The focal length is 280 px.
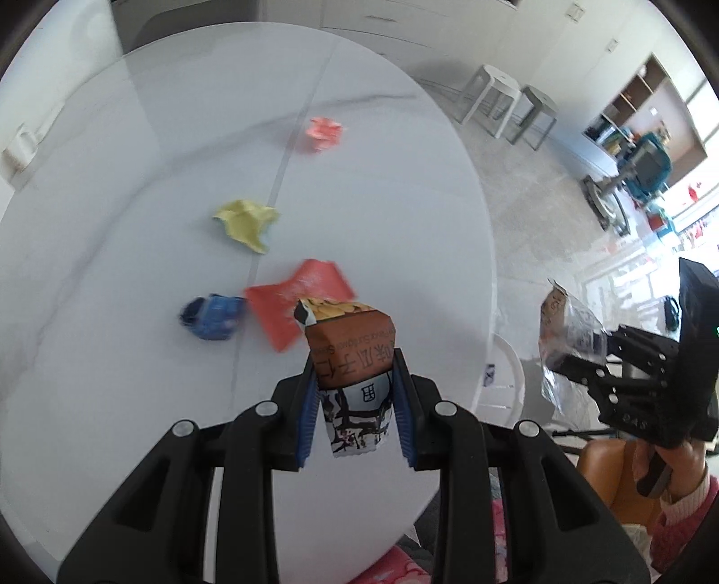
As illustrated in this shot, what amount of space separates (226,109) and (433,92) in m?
1.894

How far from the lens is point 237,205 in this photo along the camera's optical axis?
0.231m

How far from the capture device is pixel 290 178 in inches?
10.44

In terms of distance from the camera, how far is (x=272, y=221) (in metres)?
0.223

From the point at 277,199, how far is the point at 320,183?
4.7cm

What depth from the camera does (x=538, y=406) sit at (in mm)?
1019

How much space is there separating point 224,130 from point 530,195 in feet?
5.719

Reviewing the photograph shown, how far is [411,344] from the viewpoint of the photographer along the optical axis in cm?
23.3

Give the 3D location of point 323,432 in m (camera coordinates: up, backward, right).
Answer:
(-0.111, -0.201, -0.024)

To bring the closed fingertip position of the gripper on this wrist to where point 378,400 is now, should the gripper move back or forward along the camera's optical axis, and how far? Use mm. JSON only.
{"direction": "back", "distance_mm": 25}

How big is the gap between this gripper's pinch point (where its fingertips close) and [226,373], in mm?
129

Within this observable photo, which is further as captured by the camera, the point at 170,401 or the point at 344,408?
the point at 170,401

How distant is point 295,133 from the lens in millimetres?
287

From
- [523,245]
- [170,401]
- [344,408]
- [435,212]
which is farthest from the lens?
[523,245]

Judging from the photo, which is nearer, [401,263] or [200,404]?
[200,404]

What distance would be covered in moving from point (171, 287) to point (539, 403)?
1420mm

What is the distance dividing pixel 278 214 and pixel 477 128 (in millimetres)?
1876

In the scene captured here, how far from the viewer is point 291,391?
87 millimetres

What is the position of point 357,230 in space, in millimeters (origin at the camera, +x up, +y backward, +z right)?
(60, -258, 4)

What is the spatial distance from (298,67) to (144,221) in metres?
0.346

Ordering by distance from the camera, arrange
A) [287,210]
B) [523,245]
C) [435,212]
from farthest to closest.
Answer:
1. [523,245]
2. [435,212]
3. [287,210]

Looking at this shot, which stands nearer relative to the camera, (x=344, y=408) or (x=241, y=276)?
(x=344, y=408)

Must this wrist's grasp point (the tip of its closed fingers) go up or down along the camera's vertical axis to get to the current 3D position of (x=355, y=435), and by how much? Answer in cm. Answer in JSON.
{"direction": "down", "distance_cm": 2.6}

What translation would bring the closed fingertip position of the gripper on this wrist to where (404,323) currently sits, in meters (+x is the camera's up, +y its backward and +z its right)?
(0.009, -0.108, 0.044)

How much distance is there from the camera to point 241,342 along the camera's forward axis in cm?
21.1

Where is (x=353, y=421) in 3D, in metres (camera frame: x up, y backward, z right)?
(-0.053, -0.106, 0.000)

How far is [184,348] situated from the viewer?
0.657 ft
